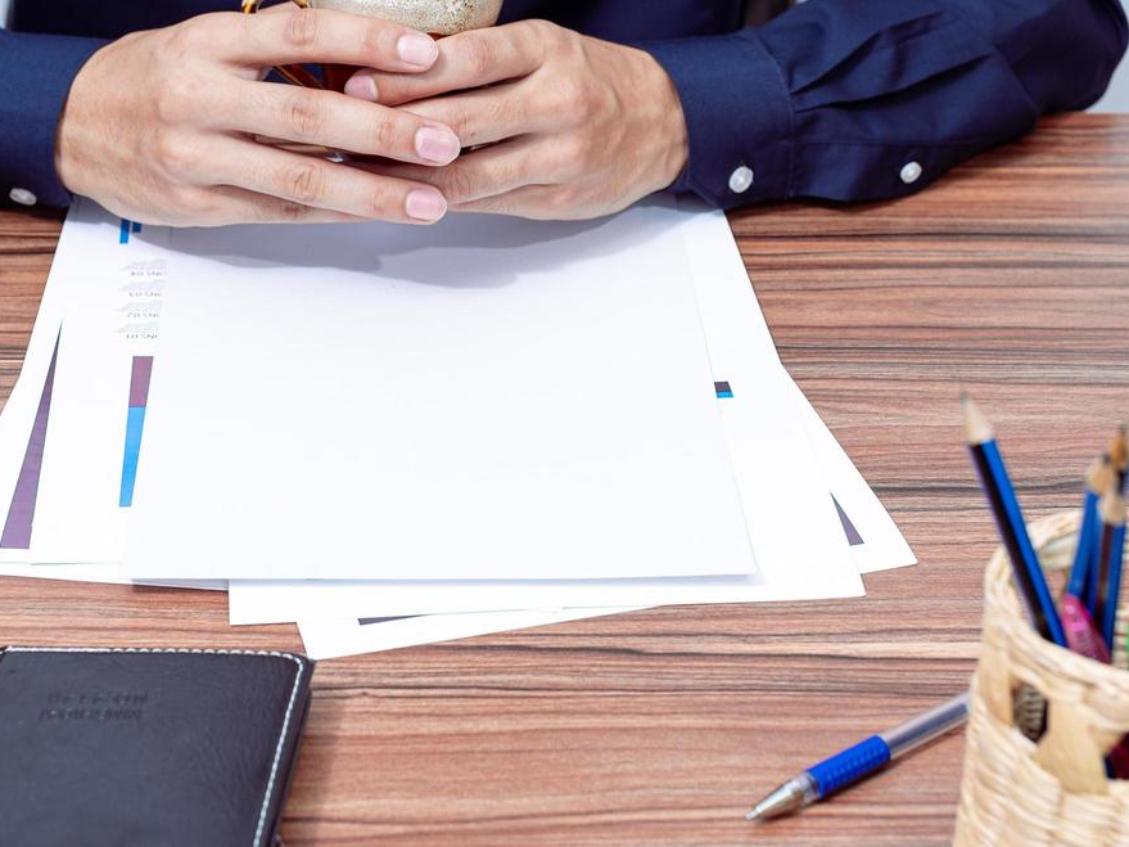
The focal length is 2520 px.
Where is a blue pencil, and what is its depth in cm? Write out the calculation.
Pixel: (1011, 526)
Opposite edges: (965, 397), (1057, 645)
Size in pixels = √((1057 − 965)² + (645 − 397)²) = 265 px
True size ≈ 7.2 cm
Depth = focal length × true size / size in pixels = 2520 × 7.2 / 265 = 68.5 cm
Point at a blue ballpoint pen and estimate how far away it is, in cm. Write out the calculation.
Pixel: (861, 760)
Opposite edges: (749, 819), (969, 703)
Size in pixels = √((969 − 749)² + (819 − 703)²) = 249 px
True size ≈ 7.8 cm
Depth = focal length × true size / size in pixels = 2520 × 7.8 / 249 = 78.9 cm
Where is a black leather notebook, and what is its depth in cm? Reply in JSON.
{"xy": [125, 749], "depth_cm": 76.0}
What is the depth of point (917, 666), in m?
0.848
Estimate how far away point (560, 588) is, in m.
0.891
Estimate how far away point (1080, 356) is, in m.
1.054
